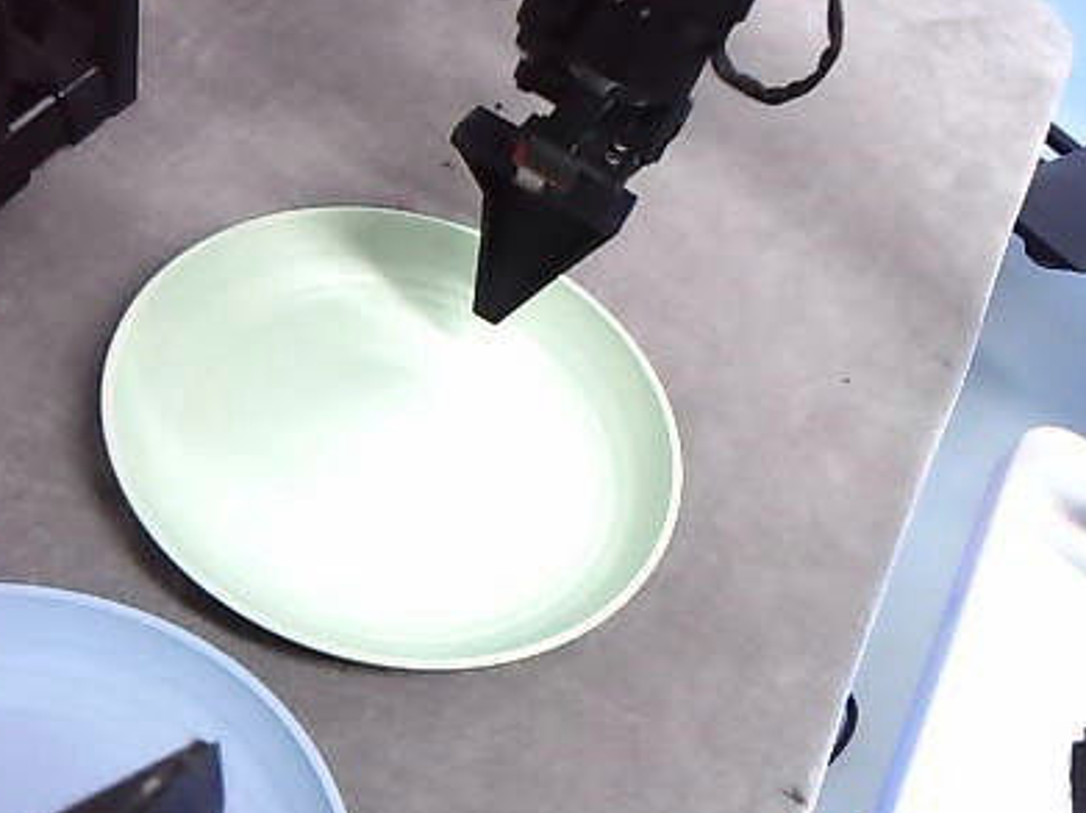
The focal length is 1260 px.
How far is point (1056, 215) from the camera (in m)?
1.29
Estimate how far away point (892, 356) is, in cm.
58.1
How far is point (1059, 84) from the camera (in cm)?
77.3
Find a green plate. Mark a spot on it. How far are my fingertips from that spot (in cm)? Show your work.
Where the fingertips would meet: pixel (647, 777), depth: about 13.3 cm
Green plate: pixel (409, 481), depth: about 45.4 cm
Forward = object depth - fingertip depth = 45.4 - 13.3 = 32.1 cm
Right of the fingertips: about -8.6 cm
Down from the fingertips: about -4.2 cm
Distance = sqrt(forward^2 + right^2 + down^2) = sqrt(32.1^2 + (-8.6)^2 + (-4.2)^2) = 33.5 cm
